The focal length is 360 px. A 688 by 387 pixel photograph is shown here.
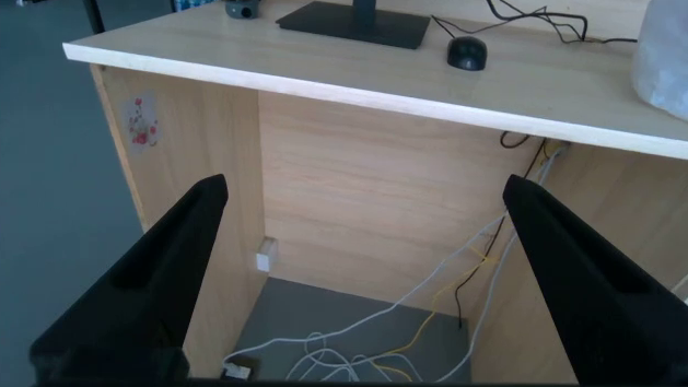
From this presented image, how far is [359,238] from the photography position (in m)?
1.09

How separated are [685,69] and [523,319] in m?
0.62

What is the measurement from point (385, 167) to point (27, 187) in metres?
1.52

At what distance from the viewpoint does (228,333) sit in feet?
3.28

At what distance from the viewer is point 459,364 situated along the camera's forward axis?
106.6cm

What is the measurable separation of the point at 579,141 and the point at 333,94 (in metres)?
0.25

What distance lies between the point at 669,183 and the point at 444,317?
805 mm

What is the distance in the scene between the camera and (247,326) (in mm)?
1128

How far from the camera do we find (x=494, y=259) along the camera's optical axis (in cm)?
102.0

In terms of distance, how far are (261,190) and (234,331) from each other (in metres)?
0.43

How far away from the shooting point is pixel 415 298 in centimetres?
118.3

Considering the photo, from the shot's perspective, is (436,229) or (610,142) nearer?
(610,142)

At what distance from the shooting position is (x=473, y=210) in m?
0.96

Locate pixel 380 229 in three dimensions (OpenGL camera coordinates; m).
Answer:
(0.106, -0.107, -1.055)

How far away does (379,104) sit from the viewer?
0.37 metres

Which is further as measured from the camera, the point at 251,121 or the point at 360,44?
the point at 251,121

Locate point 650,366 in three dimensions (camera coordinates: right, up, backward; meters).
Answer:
(0.059, -0.033, -0.067)

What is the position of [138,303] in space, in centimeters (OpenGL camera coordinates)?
(-4.3, -2.3, -7.3)

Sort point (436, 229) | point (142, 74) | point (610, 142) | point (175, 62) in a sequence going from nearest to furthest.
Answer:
point (610, 142), point (175, 62), point (142, 74), point (436, 229)

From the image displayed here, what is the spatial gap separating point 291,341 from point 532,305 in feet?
2.29

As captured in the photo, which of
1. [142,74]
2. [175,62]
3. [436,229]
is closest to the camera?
[175,62]

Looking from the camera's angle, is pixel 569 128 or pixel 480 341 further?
pixel 480 341

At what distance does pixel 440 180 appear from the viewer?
36.46 inches
